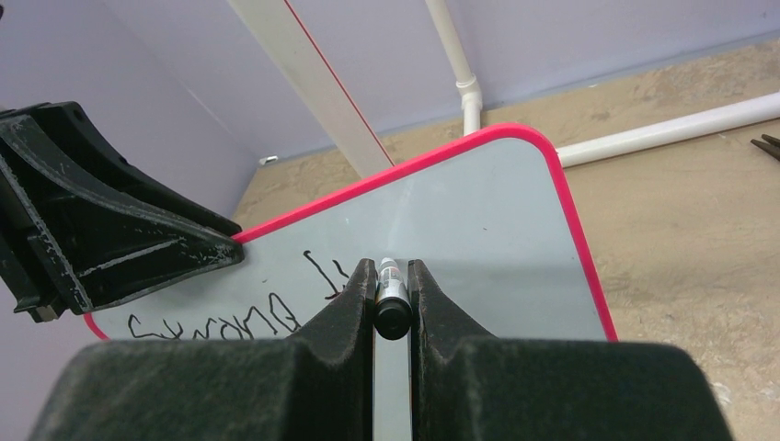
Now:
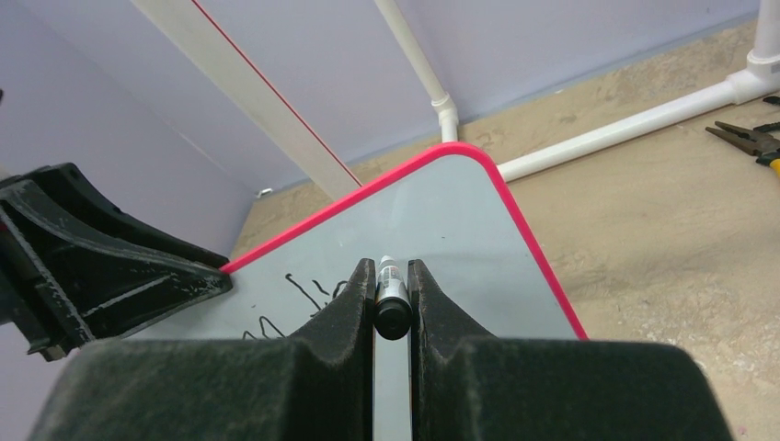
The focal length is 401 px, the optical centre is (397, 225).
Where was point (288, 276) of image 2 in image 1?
[306, 252]
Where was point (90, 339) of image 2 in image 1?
[86, 305]
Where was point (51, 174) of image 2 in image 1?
[52, 111]
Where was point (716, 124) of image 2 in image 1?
[763, 137]
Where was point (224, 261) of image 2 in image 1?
[237, 229]
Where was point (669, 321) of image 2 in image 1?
[693, 339]
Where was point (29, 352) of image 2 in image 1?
[16, 310]
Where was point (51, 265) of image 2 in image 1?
[45, 215]
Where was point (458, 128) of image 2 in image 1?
[481, 113]
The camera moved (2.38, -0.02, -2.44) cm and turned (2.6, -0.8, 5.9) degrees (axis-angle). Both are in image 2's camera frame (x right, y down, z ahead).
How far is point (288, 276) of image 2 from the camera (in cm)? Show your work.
Same point in image 1: (306, 252)
Lens distortion: small
Without the rotation = (306, 252) rotated by (-2.6, 0.8, -5.9) degrees = (316, 279)
Parallax in x = 316 - 288 = 28 px
Pixels from centre = 316 - 397 = -81 px
Depth = (focal length * move right - pixels from centre * move ahead) / parallax = (401 * 2.38 - (-81) * (-2.44)) / 28 = (954.38 - 197.64) / 28 = 756.74 / 28 = 27.0 cm
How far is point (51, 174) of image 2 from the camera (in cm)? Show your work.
Same point in image 1: (52, 111)
Lens distortion: small
Without the rotation = (52, 111) rotated by (-2.6, 0.8, -5.9) degrees = (56, 166)
Parallax in y = 166 - 174 = -8 px, too small to triangulate
Depth by eye: about 23.1 cm
